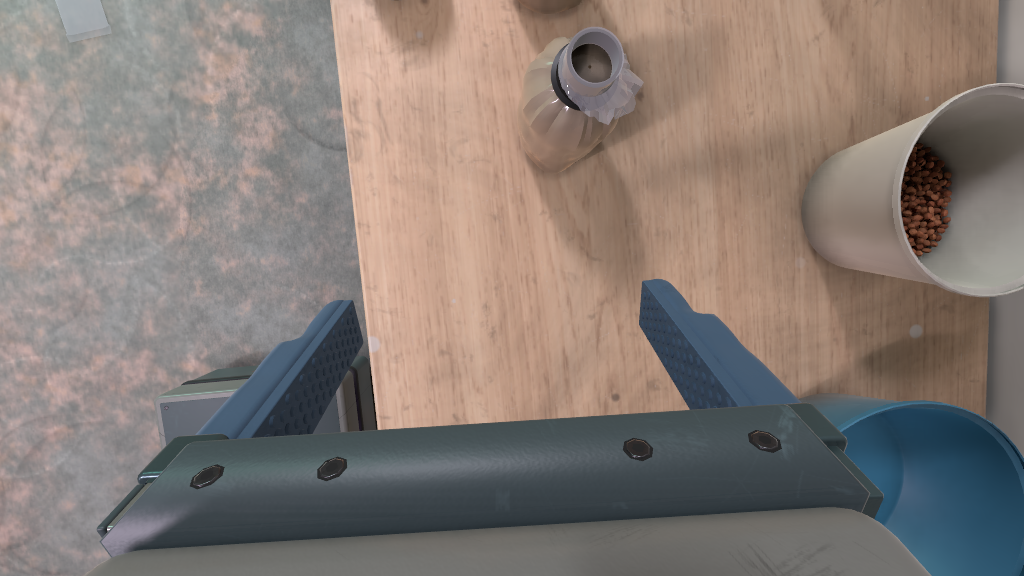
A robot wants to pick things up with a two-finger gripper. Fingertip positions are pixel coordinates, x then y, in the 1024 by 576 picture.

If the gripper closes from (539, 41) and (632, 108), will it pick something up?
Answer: Yes

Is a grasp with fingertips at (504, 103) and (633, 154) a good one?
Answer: No

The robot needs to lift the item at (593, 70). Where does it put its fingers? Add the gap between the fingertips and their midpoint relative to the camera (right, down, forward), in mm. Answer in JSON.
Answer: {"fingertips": [[515, 60], [647, 101]], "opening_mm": 89, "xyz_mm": [45, -131, 263]}

